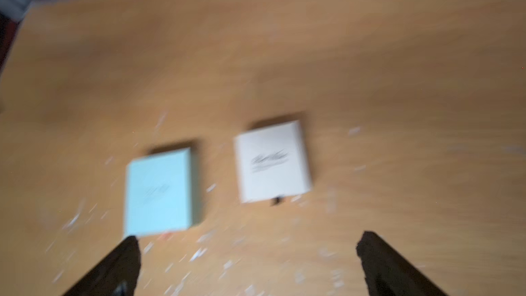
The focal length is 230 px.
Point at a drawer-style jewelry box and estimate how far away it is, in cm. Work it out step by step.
Position in the image: (270, 162)
Endpoints: (236, 169), (307, 156)
Apparent size = sqrt((307 - 236)^2 + (169 - 156)^2) = 72 px
Actual size ≈ 8.7 cm
Depth = focal length * actual size / apparent size = 230 * 8.7 / 72 = 27.8 cm
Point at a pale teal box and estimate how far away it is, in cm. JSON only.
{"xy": [158, 193], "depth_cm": 30.1}
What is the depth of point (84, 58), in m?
0.472
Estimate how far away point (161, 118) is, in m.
0.379
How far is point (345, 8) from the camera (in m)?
0.357
